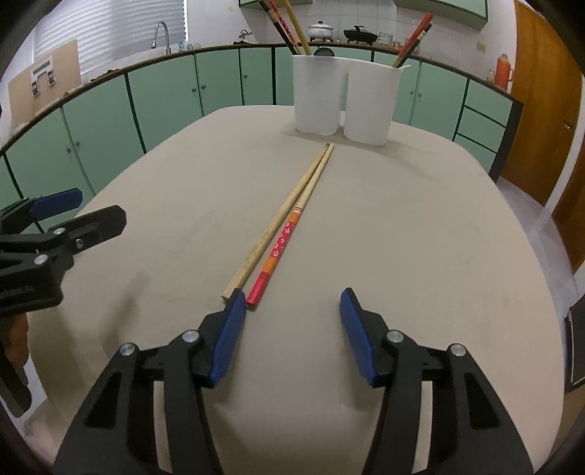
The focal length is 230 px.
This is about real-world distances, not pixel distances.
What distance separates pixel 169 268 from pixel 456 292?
0.20 meters

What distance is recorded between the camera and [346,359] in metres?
0.10

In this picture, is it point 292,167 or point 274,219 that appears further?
point 292,167

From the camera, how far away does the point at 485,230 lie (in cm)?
16.9

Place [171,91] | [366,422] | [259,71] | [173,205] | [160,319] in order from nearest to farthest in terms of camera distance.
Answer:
[366,422] → [160,319] → [173,205] → [171,91] → [259,71]

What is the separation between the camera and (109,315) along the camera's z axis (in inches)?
4.25

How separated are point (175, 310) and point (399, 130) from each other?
1.410 feet

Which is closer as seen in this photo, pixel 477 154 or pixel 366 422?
pixel 366 422

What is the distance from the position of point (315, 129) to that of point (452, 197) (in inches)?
8.28

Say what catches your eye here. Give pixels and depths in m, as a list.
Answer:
- plain wooden chopstick (282, 216): 0.170 m
- beige table (402, 238): 0.160 m
- red-patterned chopstick (283, 238): 0.154 m

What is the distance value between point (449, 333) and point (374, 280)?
63 mm

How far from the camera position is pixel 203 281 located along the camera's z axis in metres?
0.13

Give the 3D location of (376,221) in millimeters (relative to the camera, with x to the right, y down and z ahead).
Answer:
(67, -14, 174)

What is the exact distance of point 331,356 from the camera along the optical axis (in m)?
0.10

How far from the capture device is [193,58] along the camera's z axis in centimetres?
100.8

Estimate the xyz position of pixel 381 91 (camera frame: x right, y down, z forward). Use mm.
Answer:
(112, -190, 225)

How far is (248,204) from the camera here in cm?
18.7

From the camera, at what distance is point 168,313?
0.12 metres
